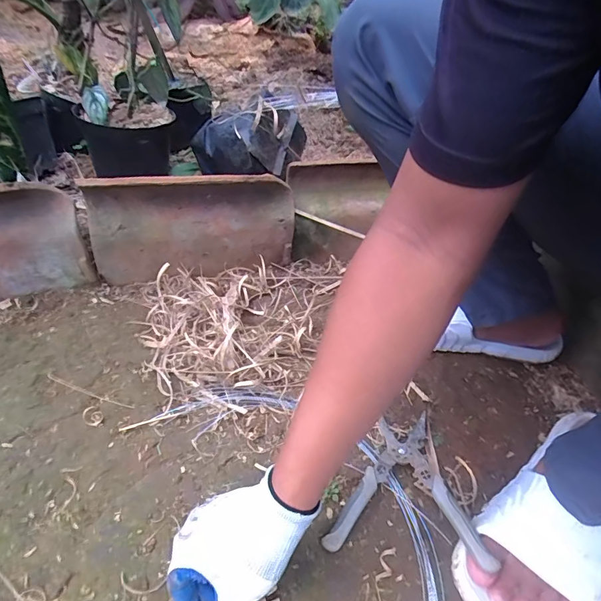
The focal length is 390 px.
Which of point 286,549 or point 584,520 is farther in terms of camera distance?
point 584,520

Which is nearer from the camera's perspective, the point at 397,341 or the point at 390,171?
the point at 397,341

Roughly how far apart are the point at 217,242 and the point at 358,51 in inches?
13.45

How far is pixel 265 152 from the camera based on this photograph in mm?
632

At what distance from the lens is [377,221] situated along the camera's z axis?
0.315m

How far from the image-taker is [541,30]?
0.200 metres

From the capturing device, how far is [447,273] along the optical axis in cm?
29.4

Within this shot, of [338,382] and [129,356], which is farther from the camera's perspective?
[129,356]

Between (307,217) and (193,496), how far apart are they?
43.5 centimetres

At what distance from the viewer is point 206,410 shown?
0.504 m

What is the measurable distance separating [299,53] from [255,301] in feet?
2.936

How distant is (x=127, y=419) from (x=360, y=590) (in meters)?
0.324

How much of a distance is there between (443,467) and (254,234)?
423 millimetres

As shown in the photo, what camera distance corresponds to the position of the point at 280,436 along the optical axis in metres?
0.491

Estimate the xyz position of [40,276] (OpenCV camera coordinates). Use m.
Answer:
(-0.379, -0.034, 0.572)

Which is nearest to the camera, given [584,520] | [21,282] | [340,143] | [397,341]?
[397,341]

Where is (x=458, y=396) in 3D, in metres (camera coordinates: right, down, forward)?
(0.224, 0.136, 0.555)

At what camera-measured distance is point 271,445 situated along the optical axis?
482mm

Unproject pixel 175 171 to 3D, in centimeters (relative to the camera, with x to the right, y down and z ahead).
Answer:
(-22.5, -23.1, 70.5)

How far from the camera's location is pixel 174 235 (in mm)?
587

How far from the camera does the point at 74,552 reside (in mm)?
392

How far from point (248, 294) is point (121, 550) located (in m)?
0.361

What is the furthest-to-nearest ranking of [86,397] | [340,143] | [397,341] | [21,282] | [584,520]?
1. [340,143]
2. [21,282]
3. [86,397]
4. [584,520]
5. [397,341]
